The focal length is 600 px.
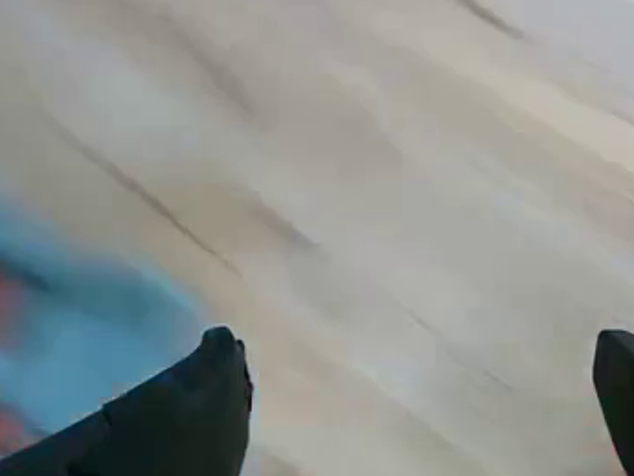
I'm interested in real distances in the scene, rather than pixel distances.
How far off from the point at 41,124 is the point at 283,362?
0.175 m

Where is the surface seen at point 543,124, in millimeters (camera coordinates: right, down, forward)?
(85, -43, 217)

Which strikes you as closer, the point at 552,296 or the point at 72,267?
the point at 552,296

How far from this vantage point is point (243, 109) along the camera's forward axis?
0.267 meters

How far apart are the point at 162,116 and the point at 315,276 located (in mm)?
108

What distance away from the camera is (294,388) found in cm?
23.4

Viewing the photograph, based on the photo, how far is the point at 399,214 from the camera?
0.759ft

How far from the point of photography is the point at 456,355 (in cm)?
21.3

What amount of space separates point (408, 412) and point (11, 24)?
283 millimetres

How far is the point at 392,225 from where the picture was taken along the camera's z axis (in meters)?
0.232

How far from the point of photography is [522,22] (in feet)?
0.746

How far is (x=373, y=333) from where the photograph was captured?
0.226m

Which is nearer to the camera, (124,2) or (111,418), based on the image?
(111,418)

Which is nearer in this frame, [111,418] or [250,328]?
[111,418]

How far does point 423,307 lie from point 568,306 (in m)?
0.052

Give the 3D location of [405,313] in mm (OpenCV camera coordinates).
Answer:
(34, 29, 223)

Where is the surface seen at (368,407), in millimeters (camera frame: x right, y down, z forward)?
(20, 64, 222)

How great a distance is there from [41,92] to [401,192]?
7.65 inches

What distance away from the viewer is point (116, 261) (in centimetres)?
27.6

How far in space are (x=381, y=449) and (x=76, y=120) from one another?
0.210 meters

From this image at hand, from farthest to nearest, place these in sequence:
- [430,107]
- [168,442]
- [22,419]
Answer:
[22,419], [430,107], [168,442]

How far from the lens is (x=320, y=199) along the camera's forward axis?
245 mm

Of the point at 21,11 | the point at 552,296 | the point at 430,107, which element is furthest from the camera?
the point at 21,11
